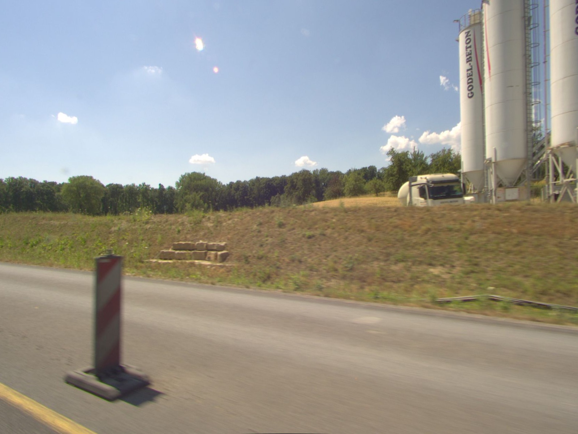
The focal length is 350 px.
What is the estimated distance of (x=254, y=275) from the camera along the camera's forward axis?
1242cm

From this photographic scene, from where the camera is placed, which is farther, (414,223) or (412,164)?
(412,164)

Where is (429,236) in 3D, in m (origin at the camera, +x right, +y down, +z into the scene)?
(4.54, 0.61, 11.52)

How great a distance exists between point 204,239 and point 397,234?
850cm

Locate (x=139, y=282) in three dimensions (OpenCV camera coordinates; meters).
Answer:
(-4.13, 1.75, 9.70)

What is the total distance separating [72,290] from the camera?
27.4 ft

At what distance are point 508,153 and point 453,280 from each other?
20228mm

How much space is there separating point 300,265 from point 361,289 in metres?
2.66

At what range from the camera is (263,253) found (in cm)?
1350

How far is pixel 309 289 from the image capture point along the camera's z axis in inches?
426

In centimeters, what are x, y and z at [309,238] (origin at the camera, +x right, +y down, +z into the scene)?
(76, 79, 1351)

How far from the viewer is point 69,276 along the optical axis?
10.7 meters

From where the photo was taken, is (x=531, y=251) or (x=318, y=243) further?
(x=318, y=243)

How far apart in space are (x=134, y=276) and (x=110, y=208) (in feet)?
55.4

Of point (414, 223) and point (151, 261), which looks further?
point (151, 261)

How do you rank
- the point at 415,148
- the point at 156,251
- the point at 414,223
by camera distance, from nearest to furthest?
the point at 414,223 → the point at 156,251 → the point at 415,148

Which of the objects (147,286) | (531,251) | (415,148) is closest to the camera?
(147,286)

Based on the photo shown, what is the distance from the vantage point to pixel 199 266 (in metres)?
14.0

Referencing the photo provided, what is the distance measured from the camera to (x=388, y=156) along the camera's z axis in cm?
7774

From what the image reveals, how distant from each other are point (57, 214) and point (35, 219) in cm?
147

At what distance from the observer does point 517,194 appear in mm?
25141

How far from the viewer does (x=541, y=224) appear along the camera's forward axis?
1048 cm

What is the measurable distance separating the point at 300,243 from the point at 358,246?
89.4 inches
